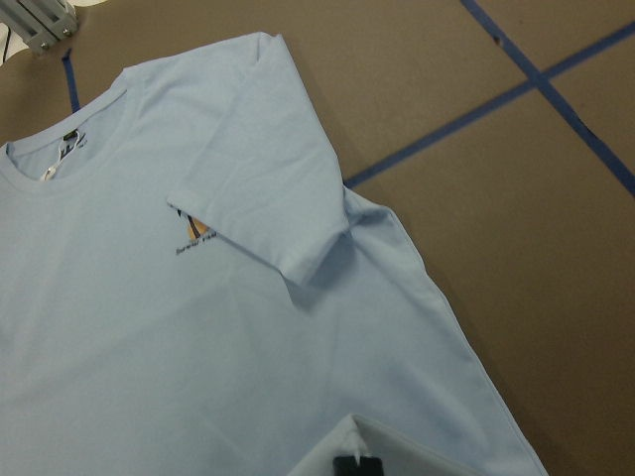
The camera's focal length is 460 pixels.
what is distance of the spot at (119, 300) to the camera
Options: 0.23m | 0.40m
-> 0.40m
Find the real distance, not the image one, between the spot at (355, 238) and the spot at (607, 160).
Options: 0.19m | 0.13m
-> 0.19m
Tell which is farther away: the spot at (614, 359) or the spot at (355, 238).
Options: the spot at (355, 238) | the spot at (614, 359)
-> the spot at (355, 238)
How much distance separates the camera from the spot at (378, 42)?
Options: 0.10m | 0.20m | 0.42m
-> 0.42m
What's the depth to the spot at (186, 116)?
Options: 0.46m | 0.28m
-> 0.46m
Which is further into the scene, the spot at (607, 160) or the spot at (65, 141)?
Options: the spot at (607, 160) | the spot at (65, 141)
-> the spot at (65, 141)
The spot at (378, 42) is how far from the spot at (186, 116)?
Options: 0.20m | 0.41m | 0.05m | 0.10m
-> 0.20m
